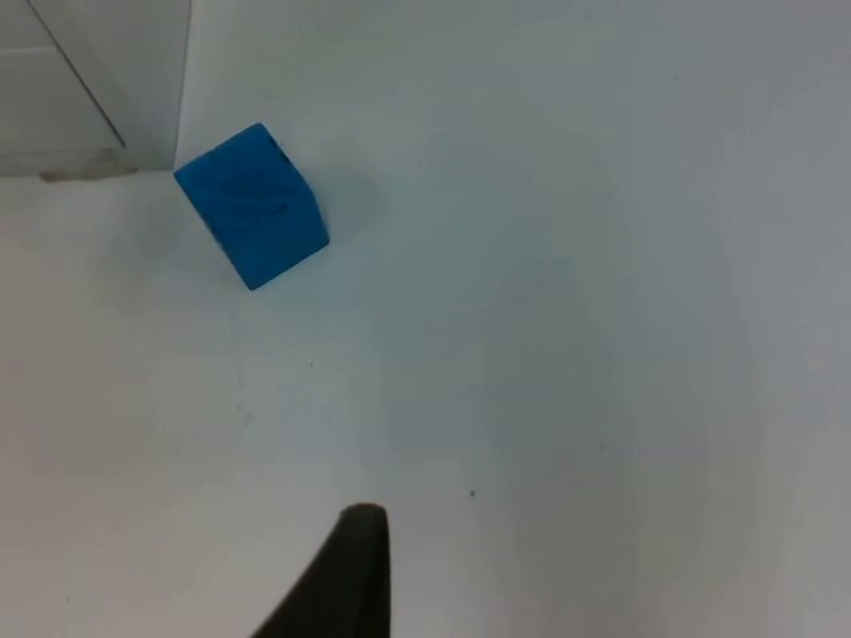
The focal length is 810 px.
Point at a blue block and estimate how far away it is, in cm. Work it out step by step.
Pixel: (253, 198)
Edges: (218, 146), (296, 264)
Apparent size = sqrt((296 - 218)^2 + (264 - 146)^2) = 141 px
Real size ≈ 6.8 cm
Depth = focal length * real size / apparent size = 810 * 6.8 / 141 = 39.1 cm
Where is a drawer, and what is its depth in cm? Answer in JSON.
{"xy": [48, 113], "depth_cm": 40.0}
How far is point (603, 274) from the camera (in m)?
0.413
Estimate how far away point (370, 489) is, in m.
0.376
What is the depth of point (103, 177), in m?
0.448
